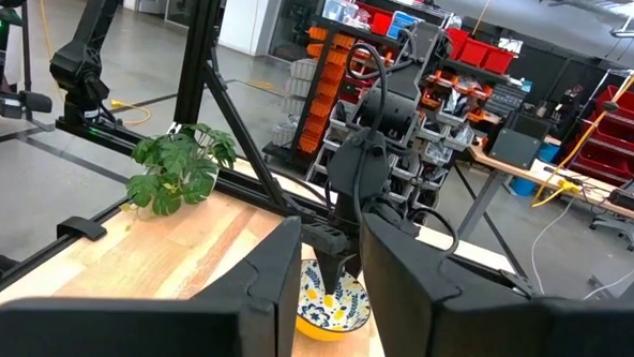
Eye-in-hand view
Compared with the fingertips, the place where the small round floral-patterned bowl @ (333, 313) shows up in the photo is lower.
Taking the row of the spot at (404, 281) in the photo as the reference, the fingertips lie above it.
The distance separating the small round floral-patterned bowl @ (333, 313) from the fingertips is 15in.
